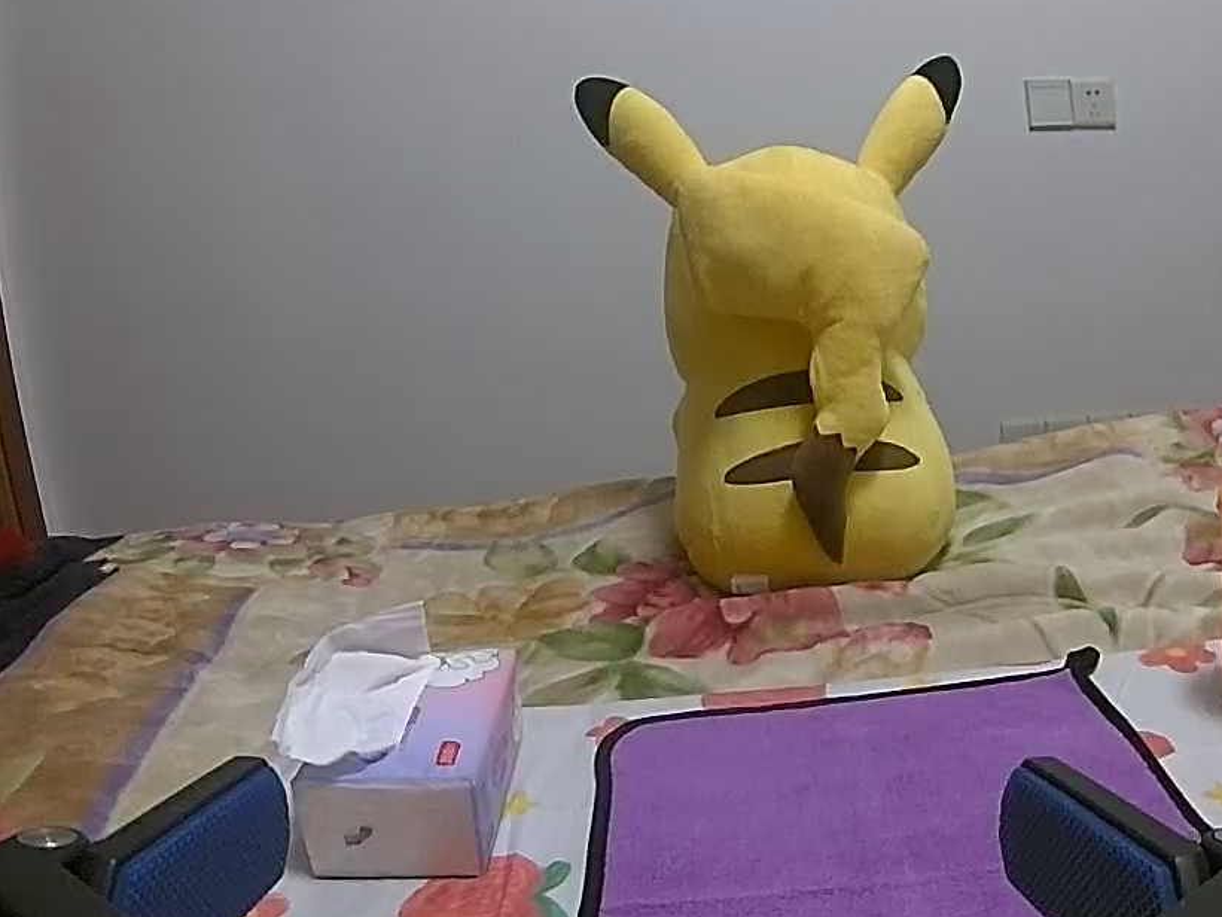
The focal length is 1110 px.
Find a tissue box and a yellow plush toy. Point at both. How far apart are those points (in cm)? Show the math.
Tissue box: pixel (421, 807), depth ≈ 50.2 cm
Yellow plush toy: pixel (810, 451), depth ≈ 83.7 cm
Difference across the image ≈ 29.3 cm
Depth difference = 83.7 − 50.2 = 33.5 cm
Total distance = √(difference across the image² + depth difference²) = √(29.3² + 33.5²) = 44.5 cm
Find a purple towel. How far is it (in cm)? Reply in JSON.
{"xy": [810, 855], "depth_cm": 49.9}
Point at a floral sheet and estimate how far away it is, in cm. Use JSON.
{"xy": [1084, 532], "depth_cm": 94.1}
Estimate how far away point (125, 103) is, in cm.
173.8
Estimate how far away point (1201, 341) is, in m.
1.90
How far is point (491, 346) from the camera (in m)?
1.88
